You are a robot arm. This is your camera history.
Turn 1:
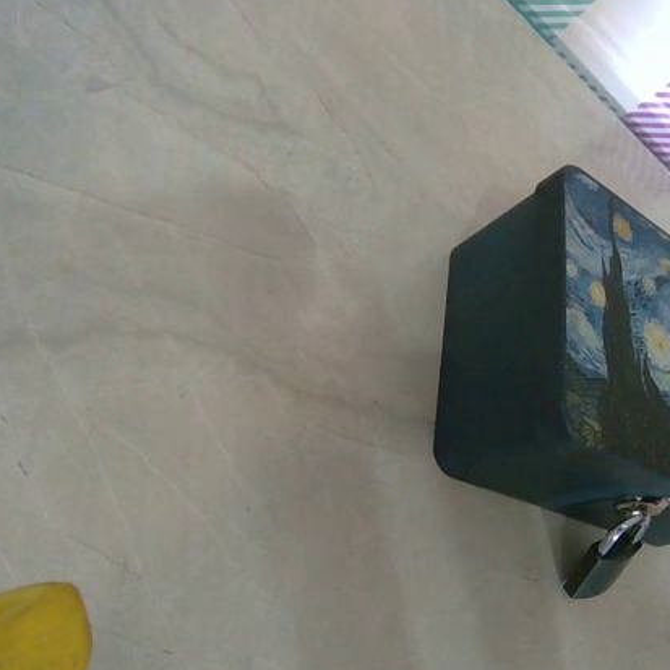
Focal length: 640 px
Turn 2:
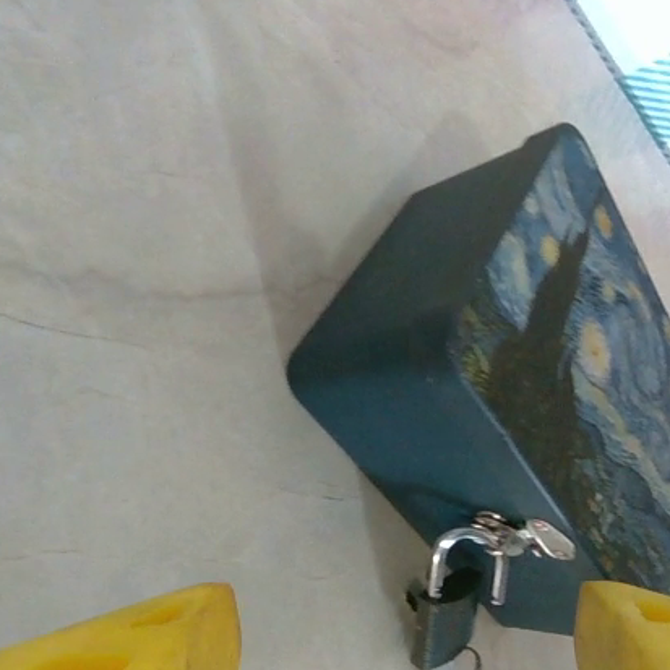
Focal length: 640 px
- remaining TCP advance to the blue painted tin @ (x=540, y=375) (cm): 10.8
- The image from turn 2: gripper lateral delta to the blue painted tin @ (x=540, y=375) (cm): right: 4.2
